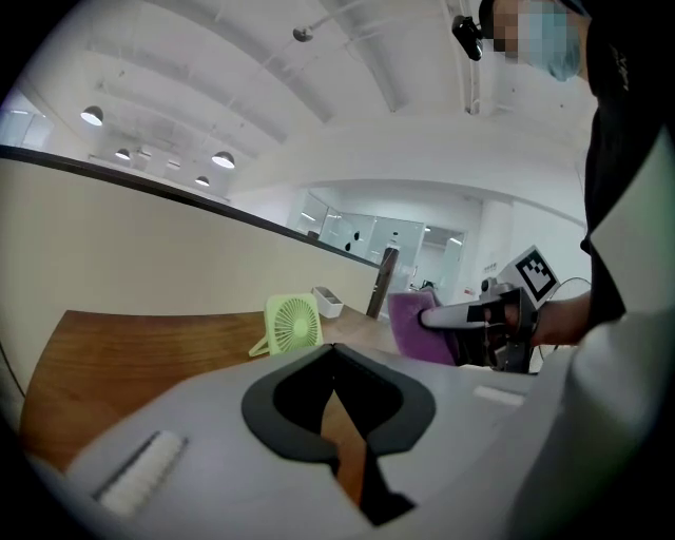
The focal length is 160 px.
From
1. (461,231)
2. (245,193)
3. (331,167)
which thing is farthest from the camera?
(245,193)

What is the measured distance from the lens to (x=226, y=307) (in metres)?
0.383

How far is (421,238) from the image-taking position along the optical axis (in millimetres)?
3440

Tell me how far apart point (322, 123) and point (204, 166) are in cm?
373.6

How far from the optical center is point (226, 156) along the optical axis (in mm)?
2496

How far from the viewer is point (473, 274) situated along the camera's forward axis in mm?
2366

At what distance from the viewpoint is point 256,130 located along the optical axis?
287.5 cm

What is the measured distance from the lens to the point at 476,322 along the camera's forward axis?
0.138 meters

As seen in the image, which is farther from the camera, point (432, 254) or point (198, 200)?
point (432, 254)

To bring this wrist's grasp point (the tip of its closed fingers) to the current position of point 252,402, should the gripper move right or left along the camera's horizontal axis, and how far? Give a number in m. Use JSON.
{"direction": "left", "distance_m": 0.037}

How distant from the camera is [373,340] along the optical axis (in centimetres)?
52.1

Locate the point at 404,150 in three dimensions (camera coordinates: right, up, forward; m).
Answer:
(1.013, 1.672, 1.853)

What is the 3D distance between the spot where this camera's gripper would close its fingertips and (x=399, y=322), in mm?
109

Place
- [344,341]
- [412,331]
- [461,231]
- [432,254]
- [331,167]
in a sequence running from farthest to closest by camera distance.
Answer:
[432,254], [461,231], [331,167], [344,341], [412,331]

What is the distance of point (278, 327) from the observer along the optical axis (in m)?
0.249

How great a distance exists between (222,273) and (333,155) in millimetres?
3050

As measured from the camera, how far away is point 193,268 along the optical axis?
0.975ft

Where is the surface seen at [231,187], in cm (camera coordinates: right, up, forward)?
(-356.5, 281.4, 466.8)

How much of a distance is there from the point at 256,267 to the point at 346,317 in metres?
0.420

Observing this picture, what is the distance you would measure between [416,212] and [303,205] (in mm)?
2683

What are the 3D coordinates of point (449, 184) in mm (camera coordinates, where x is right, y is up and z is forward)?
(1379, 990, 1509)

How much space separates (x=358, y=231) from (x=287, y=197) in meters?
2.074

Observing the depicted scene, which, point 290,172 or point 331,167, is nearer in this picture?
point 331,167

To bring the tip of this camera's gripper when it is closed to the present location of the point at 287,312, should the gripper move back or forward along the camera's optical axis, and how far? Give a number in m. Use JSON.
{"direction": "forward", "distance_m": 0.163}

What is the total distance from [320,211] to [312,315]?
4381 millimetres

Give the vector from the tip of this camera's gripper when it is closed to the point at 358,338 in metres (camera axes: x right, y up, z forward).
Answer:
(0.075, -0.186, 0.397)
